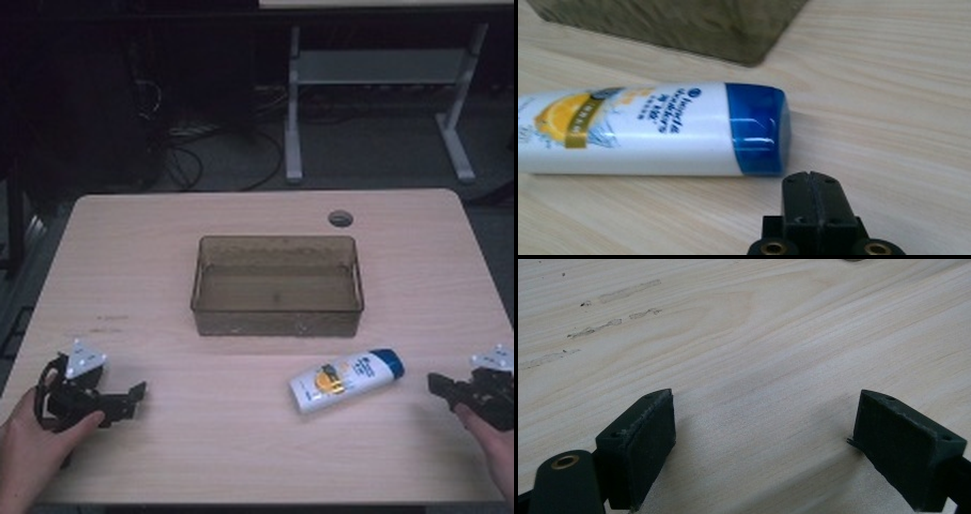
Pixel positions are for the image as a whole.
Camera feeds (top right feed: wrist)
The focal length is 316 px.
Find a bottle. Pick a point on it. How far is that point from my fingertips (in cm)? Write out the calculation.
Where the fingertips would meet: pixel (801, 192), depth ≈ 11.2 cm
Bottle: pixel (625, 129), depth ≈ 15.6 cm
Ahead = object depth - fingertip depth = 15.6 - 11.2 = 4.4 cm
Right of the fingertips ≈ -8.4 cm
Down from the fingertips ≈ -2.8 cm
Total distance = sqrt(ahead^2 + right^2 + down^2) = sqrt(4.4^2 + (-8.4)^2 + (-2.8)^2) = 9.9 cm
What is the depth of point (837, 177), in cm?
16.1
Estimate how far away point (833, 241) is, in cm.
7.4
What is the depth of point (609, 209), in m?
0.17
